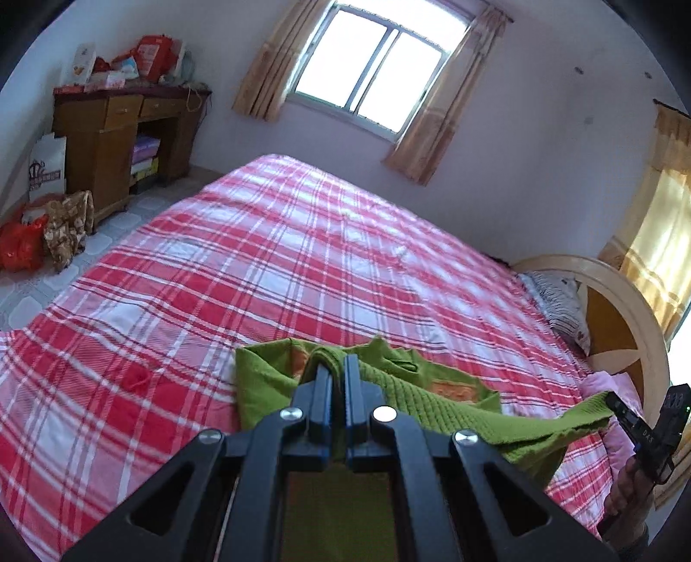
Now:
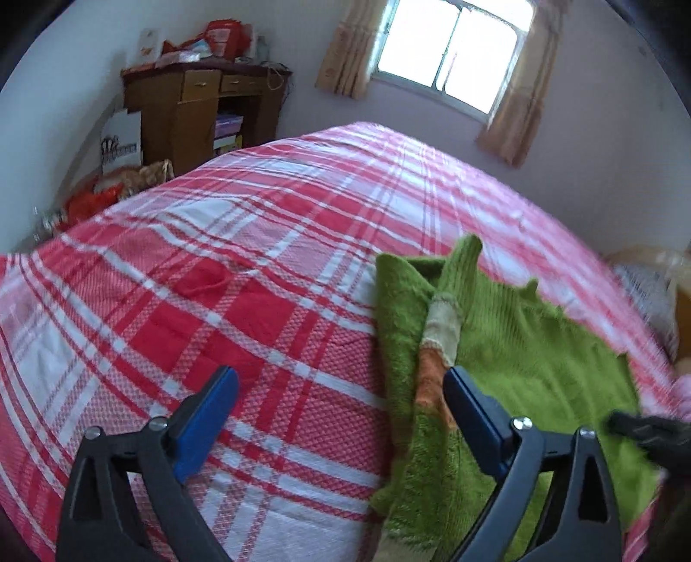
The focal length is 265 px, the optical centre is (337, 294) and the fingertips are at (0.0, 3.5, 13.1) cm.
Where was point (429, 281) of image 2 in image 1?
[271, 362]
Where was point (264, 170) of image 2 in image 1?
[164, 258]
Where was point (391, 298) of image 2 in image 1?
[242, 381]
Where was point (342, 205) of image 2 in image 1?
[219, 294]
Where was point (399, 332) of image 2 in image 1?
[248, 402]
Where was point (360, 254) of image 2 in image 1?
[228, 343]
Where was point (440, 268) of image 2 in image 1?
[283, 350]
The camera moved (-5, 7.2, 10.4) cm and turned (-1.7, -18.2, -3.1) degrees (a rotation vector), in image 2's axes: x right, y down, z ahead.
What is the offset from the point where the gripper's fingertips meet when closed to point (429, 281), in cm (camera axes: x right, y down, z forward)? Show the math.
Match in image 1: (271, 362)
Lens distortion: too large to triangulate
Depth ≈ 18.7 cm
Right of the camera ≈ 6.8 cm
Down from the camera ≈ -0.9 cm
Offset = (right, down, depth) - fingertips = (6.8, -0.9, 18.7) - (0.0, 3.5, 13.1) = (6.8, -4.4, 5.6) cm
If I closed now, would that point be between the fingertips? no
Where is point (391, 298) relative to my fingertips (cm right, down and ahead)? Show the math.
Match in image 1: (242, 381)
Lens distortion: too large to triangulate
Depth ≈ 15.4 cm
Right of the camera = (x - centre x) * depth / focal length = (391 - 337) * 15.4 / 265 = 3.1 cm
Down from the camera = (y - centre y) * depth / focal length = (298 - 294) * 15.4 / 265 = 0.2 cm
Offset = (right, down, depth) - fingertips = (3.1, 0.2, 15.4) - (0.0, 3.5, 13.1) = (3.1, -3.3, 2.3) cm
If I closed now, would that point be between the fingertips? no
